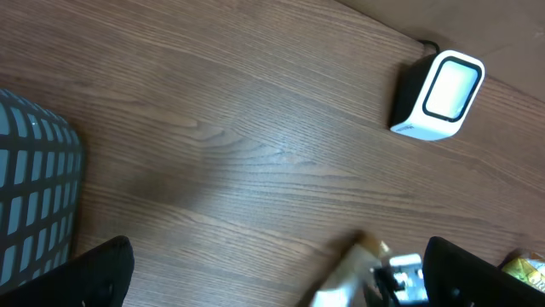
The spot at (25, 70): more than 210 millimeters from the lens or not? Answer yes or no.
yes
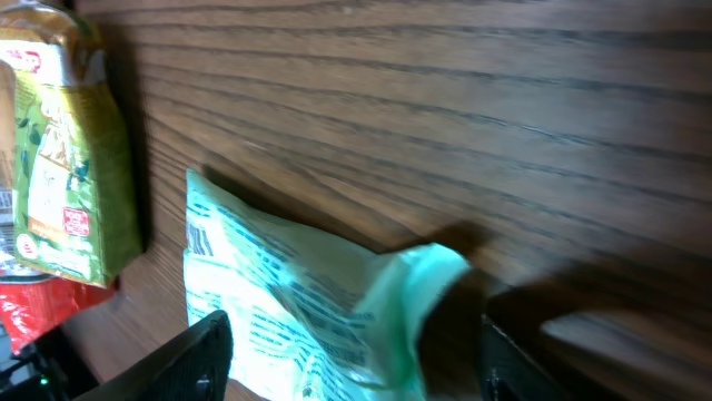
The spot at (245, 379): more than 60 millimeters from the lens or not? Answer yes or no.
yes
